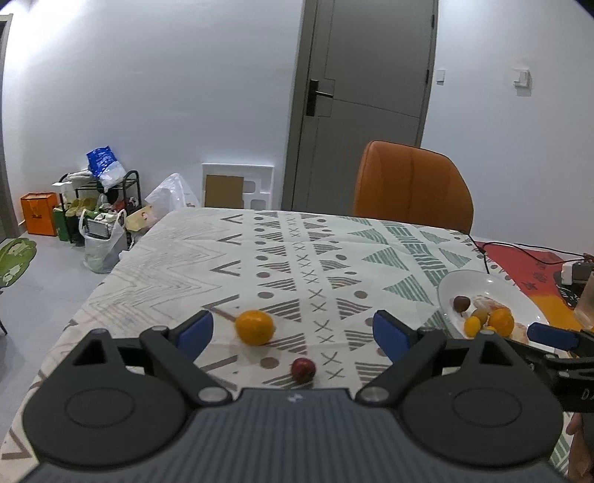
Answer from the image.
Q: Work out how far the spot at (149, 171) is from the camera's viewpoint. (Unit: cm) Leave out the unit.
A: 162
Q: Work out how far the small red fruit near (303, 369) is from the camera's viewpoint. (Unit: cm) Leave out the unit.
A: 23
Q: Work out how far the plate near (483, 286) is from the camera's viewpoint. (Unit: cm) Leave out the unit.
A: 36
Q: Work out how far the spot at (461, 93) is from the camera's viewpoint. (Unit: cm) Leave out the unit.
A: 115
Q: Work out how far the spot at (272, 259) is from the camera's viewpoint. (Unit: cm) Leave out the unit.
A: 41
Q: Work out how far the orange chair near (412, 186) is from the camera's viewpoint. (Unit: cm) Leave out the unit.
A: 84
